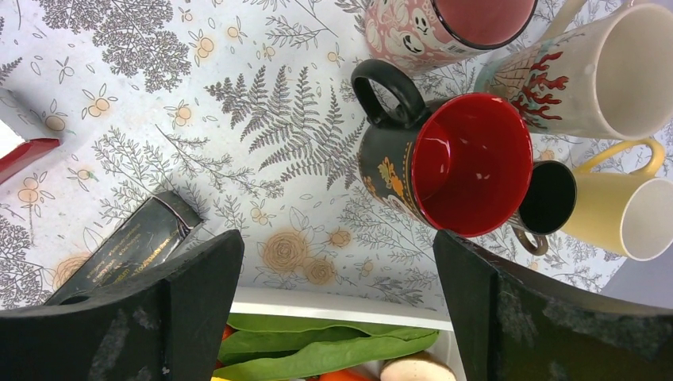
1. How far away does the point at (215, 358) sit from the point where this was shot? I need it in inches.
I'd say 4.6 inches.
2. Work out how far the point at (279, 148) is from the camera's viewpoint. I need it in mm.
Maybe 316 millimeters.
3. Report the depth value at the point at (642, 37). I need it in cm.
25.8 centimeters.
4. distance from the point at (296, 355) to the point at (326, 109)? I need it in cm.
Close to 21.3 centimeters.
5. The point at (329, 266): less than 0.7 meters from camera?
Yes
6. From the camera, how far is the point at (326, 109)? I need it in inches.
Roughly 12.7 inches.
